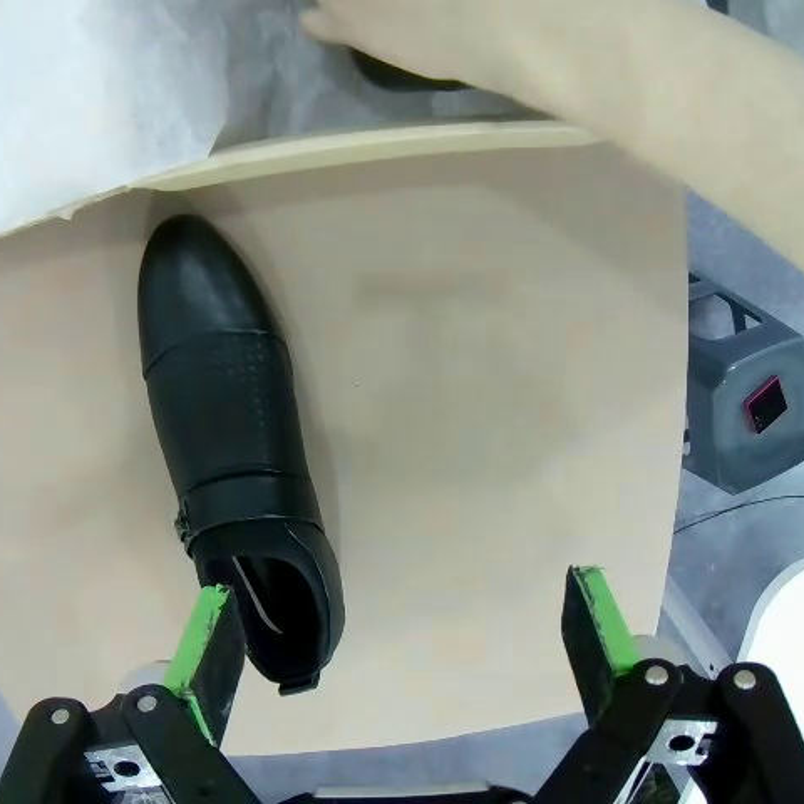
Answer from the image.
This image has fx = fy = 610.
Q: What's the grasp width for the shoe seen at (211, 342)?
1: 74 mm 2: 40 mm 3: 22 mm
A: 1
